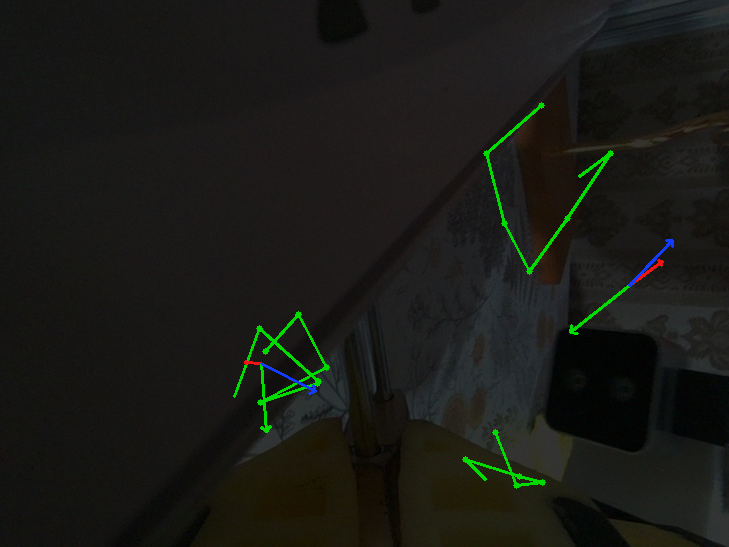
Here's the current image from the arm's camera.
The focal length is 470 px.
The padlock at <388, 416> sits 9 cm from the camera.
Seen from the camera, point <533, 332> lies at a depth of 43 cm.
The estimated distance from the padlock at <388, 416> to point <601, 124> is 66 cm.
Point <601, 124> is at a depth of 62 cm.
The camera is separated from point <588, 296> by 61 cm.
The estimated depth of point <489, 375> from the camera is 33 cm.
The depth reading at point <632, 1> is 58 cm.
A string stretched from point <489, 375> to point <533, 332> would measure 12 cm.
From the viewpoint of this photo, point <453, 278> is 27 cm away.
